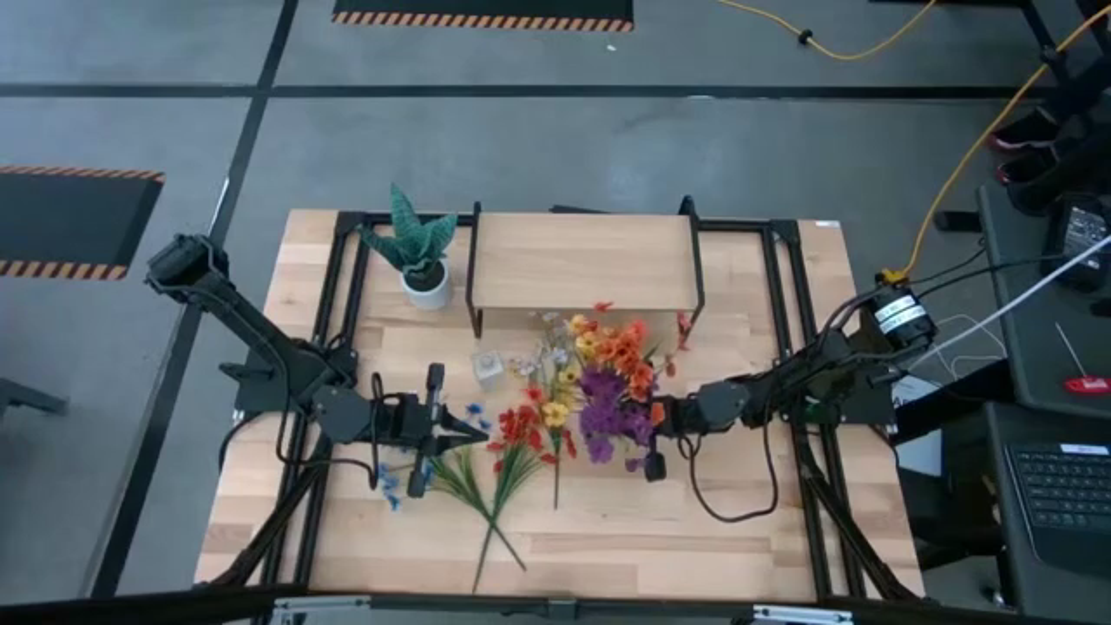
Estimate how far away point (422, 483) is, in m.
0.723
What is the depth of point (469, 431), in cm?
77.1
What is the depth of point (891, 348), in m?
0.692
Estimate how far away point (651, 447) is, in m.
0.859
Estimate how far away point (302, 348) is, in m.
0.900
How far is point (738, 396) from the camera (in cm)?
77.8
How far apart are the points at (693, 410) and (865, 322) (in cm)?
26.8
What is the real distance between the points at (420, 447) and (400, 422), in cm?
7.1
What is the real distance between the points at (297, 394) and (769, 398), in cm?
66.1
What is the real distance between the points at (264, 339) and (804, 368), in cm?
72.0
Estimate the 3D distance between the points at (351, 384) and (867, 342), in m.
0.699
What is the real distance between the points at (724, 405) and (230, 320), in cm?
66.8
